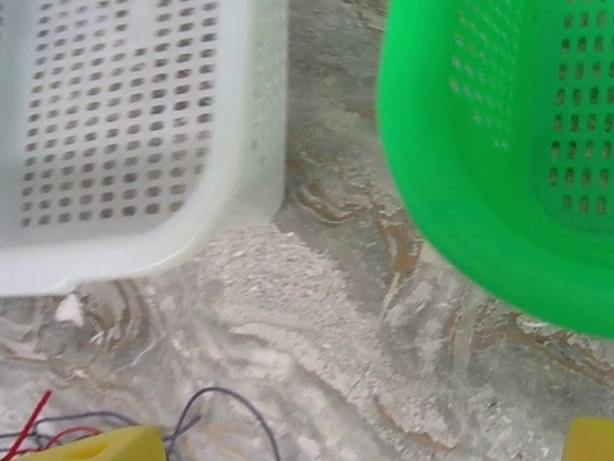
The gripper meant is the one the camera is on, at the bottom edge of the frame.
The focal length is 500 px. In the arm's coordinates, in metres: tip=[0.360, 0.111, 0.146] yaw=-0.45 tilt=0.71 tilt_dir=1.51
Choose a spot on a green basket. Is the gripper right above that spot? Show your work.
Green basket: pixel (460, 204)
Spot straight below the gripper: (458, 394)
Gap right in the image ≈ 0.017 m
Gap up in the image ≈ 0.054 m
Image right, in the arm's axes = (cos(yaw), sin(yaw)) = (cos(-0.45), sin(-0.45)) = (0.900, -0.435)
Image up, in the arm's axes = (-sin(yaw), cos(yaw)) = (0.435, 0.900)
Move = gap right * image right + gap up * image up = 0.017 * (0.900, -0.435) + 0.054 * (0.435, 0.900) = (0.039, 0.041) m
Target = tip + move = (0.360, 0.111) + (0.039, 0.041) = (0.399, 0.152) m
Distance to move = sqrt(0.039^2 + 0.041^2) = 0.057 m
Lined up (within 0.02 m)? 0.057 >= 0.02, so no
